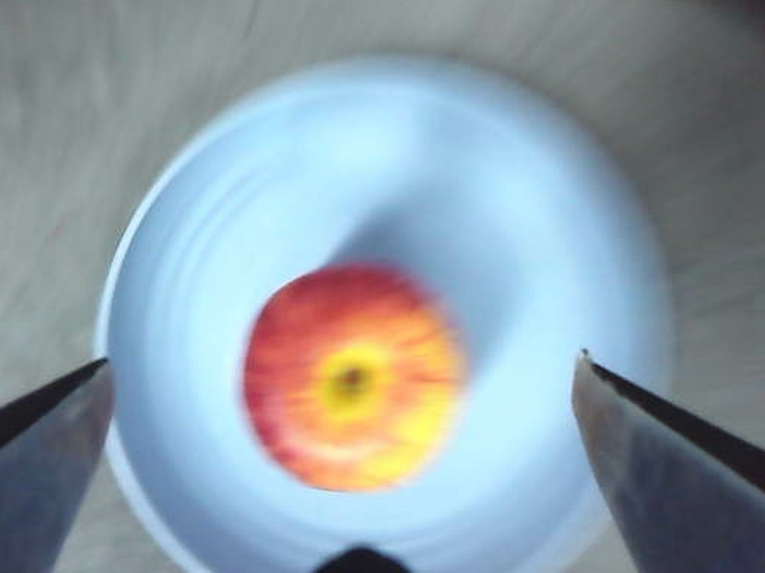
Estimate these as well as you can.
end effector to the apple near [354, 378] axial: 5.5 cm
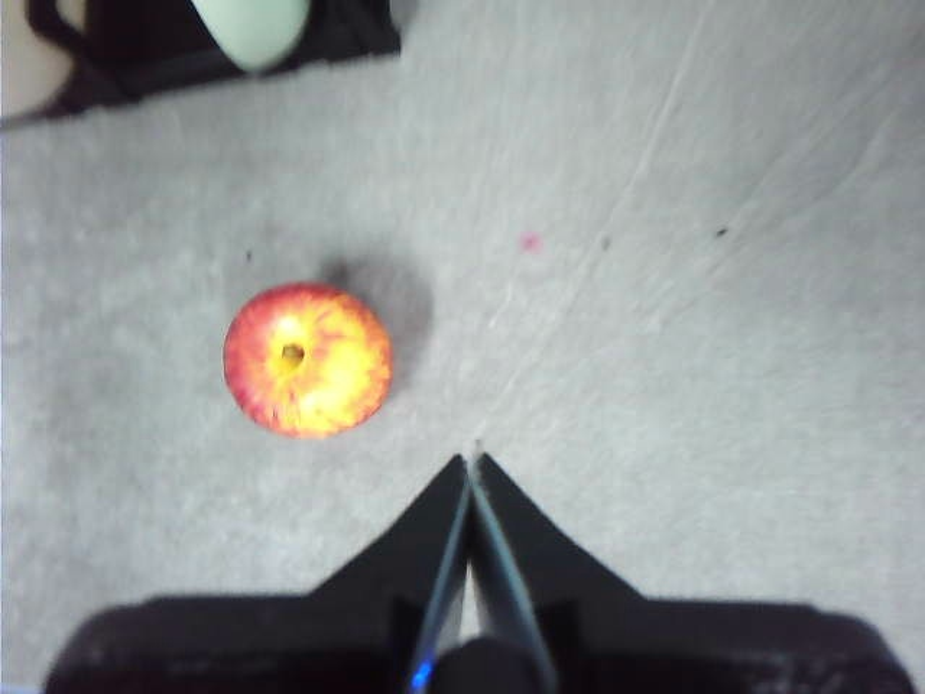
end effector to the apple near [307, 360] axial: 15.5 cm
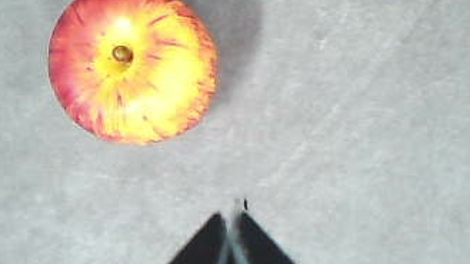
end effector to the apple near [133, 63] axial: 15.4 cm
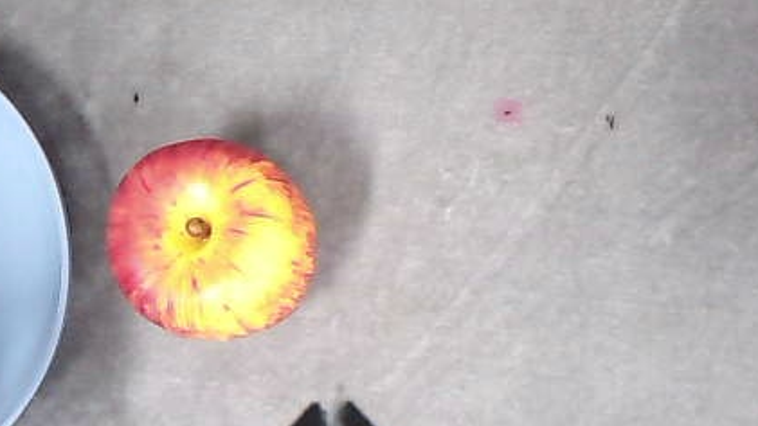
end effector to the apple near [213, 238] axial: 15.3 cm
